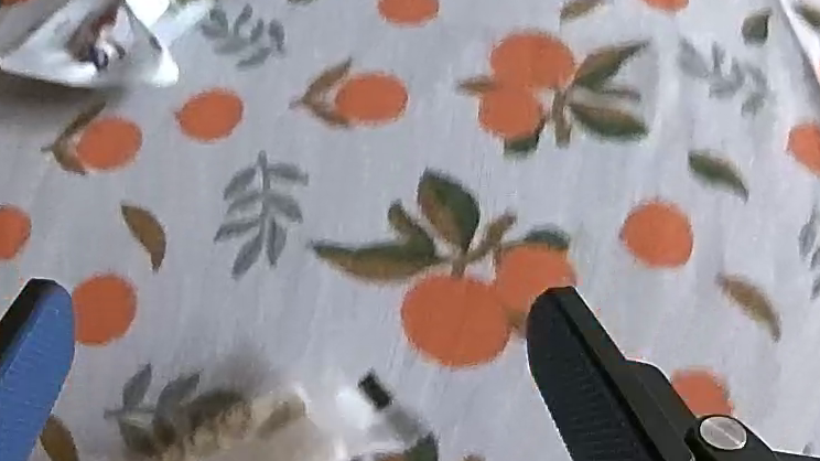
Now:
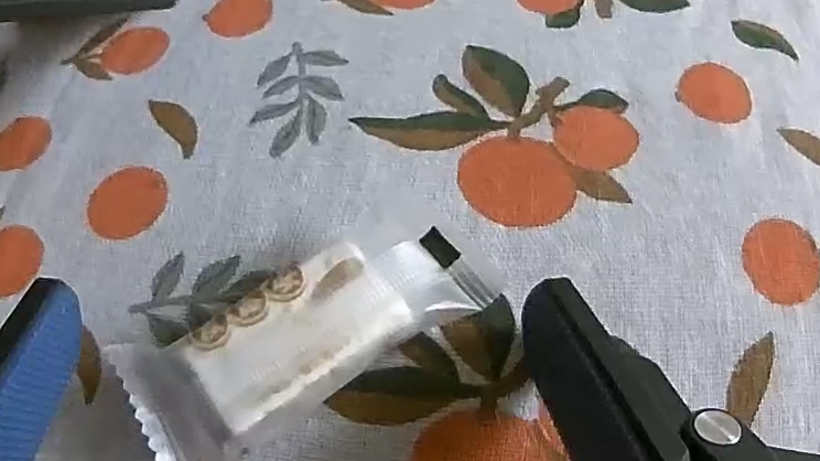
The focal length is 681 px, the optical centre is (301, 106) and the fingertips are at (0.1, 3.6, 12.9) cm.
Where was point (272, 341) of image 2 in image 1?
out of view
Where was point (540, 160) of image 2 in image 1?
[479, 300]
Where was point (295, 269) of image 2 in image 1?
[246, 404]
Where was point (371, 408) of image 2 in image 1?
out of view
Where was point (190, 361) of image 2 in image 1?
out of view
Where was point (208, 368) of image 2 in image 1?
out of view
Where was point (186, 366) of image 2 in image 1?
out of view
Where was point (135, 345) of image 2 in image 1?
[107, 457]
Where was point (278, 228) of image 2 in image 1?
[235, 350]
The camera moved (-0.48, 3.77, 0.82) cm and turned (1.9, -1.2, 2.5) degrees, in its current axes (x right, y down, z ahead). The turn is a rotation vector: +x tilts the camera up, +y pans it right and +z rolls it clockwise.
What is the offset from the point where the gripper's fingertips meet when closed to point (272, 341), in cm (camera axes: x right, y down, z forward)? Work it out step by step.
In image 1: out of view, so can't triangulate
Depth by eye: about 11.3 cm
Right of the camera: about -0.5 cm
Down from the camera: about 4.1 cm
From the fingertips = (right, down, depth) - fingertips = (-0.5, 4.1, 11.3) - (0.1, 3.6, 12.9) = (-0.6, 0.5, -1.6) cm
Between the fingers? yes
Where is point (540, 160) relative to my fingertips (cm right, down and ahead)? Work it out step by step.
In image 1: (479, 300)
Lens distortion: small
Without the rotation = (479, 300) rotated by (-1.9, 1.2, -2.5) degrees = (505, 317)
Shift in y = 317 - 160 = 157 px
Pixels from centre = 317 - 106 = 211 px
Depth = (focal length * move down - pixels from centre * move ahead) / shift = (681 * 3.77 - 211 * 0.82) / 157 = (2567.37 - 173.02) / 157 = 2394.35 / 157 = 15.3 cm
Right of the camera: about 5.6 cm
Down from the camera: about 1.3 cm
From the fingertips = (right, down, depth) - fingertips = (5.6, 1.3, 15.3) - (0.1, 3.6, 12.9) = (5.5, -2.3, 2.4) cm
Between the fingers? no
